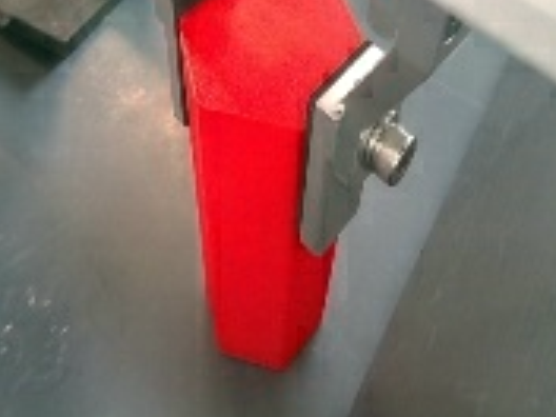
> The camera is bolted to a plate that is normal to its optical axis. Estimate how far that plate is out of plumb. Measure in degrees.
51°
